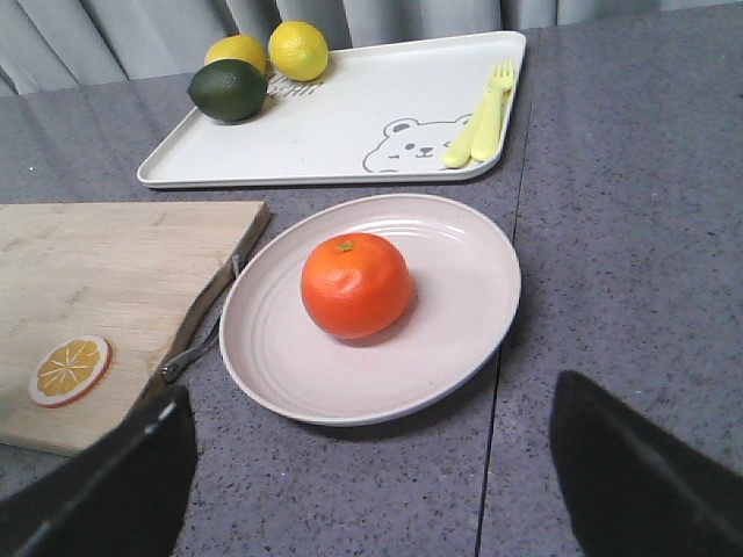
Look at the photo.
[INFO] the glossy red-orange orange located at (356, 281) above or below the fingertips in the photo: above
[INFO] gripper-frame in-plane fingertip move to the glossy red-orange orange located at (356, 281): left 8 millimetres; down 54 millimetres
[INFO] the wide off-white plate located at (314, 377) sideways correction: left 36 millimetres
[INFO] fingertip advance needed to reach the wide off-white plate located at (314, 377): 210 millimetres
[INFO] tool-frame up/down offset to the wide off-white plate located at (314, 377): down 119 millimetres
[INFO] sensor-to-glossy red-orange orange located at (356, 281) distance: 332 millimetres
